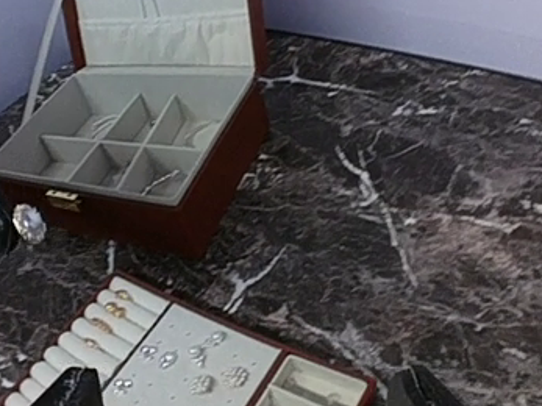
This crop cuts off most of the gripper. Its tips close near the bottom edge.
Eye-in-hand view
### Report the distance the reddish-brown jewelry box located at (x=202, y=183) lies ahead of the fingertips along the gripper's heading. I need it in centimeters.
29.1cm ahead.

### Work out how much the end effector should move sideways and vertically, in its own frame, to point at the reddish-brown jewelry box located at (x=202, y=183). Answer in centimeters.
Go 3.3cm left and 13.2cm down.

